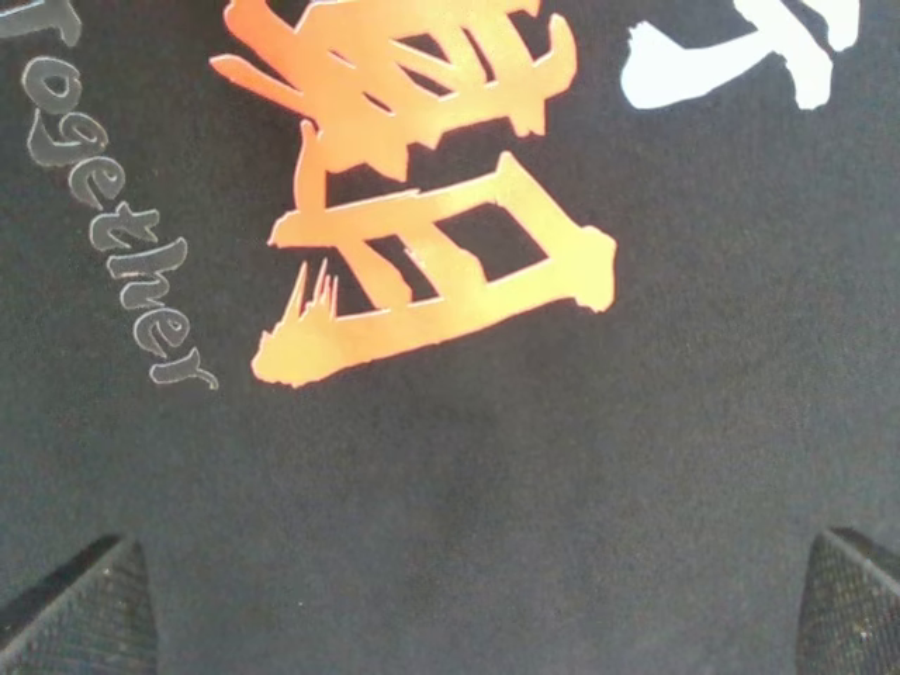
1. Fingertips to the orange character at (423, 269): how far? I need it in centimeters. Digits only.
6.8
